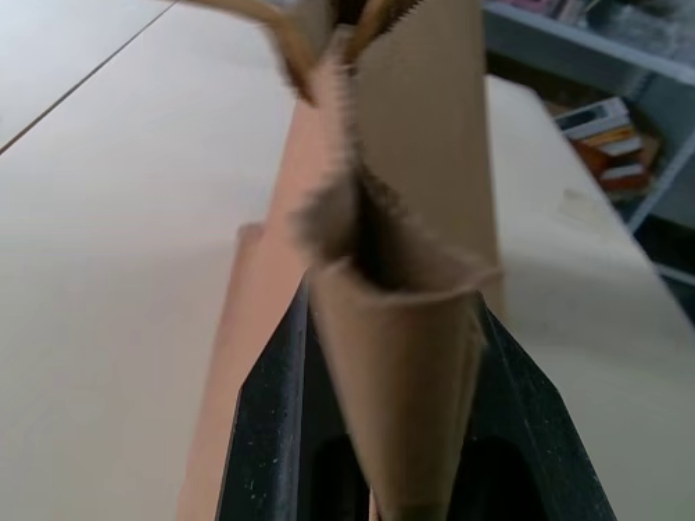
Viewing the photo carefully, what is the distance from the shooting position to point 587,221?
0.400 meters

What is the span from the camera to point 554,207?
0.401 metres

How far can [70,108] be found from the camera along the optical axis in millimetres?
293

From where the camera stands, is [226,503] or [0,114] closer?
[226,503]

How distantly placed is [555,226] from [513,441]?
0.338 metres

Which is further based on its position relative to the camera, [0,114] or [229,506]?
[0,114]

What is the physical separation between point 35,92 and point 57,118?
0.030m

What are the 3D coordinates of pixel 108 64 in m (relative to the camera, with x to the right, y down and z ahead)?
(-0.156, -0.129, 0.346)

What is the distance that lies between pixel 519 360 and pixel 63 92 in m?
0.315

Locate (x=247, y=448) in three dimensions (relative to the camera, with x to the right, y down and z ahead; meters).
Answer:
(-0.011, 0.021, 0.061)

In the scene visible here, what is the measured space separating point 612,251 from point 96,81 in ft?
1.151

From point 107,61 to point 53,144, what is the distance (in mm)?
116

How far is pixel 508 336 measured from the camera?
79mm

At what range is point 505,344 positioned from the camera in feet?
0.253

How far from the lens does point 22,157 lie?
249mm

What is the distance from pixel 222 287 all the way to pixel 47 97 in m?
0.170

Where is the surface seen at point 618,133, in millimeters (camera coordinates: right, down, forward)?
(533, -252, 1095)

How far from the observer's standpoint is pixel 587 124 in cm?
108.6

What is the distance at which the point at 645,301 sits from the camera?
33.6 cm

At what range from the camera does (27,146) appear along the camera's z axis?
256mm
